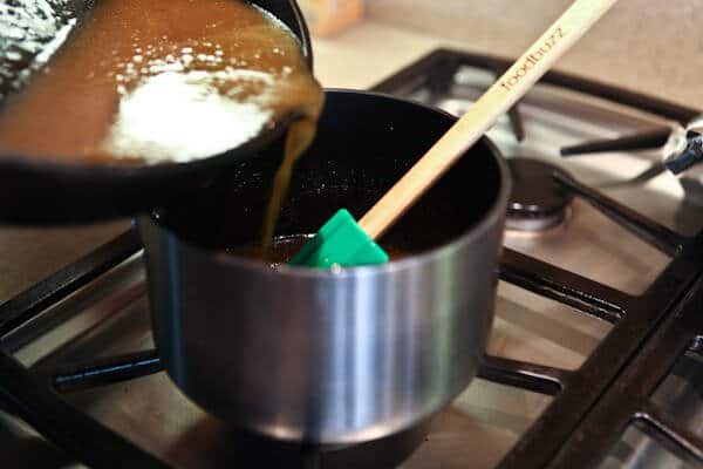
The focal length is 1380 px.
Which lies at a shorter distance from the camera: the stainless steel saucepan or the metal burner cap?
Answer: The stainless steel saucepan
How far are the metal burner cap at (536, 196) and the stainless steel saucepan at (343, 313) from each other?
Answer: About 35.2 cm
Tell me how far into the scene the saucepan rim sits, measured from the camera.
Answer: About 63.4 cm
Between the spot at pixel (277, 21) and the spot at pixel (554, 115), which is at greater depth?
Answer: The spot at pixel (554, 115)
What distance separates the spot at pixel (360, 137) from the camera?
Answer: About 82.8 cm
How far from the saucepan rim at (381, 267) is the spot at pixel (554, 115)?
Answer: About 50.4 cm
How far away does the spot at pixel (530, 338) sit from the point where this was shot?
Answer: About 85.9 cm
